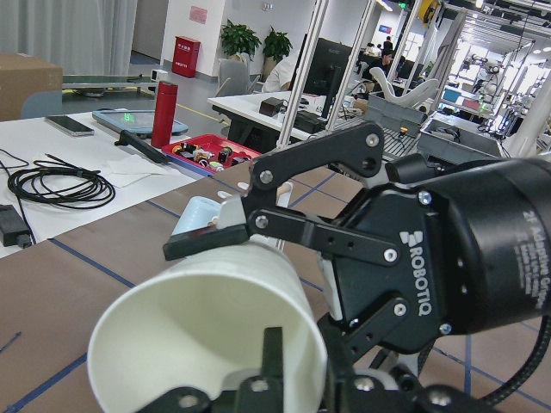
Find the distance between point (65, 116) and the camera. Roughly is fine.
I'd estimate 1.37 m.
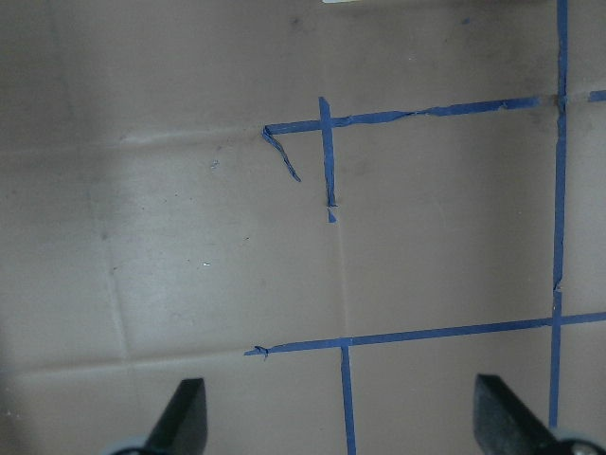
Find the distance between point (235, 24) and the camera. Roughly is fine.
I'd estimate 0.42 m.
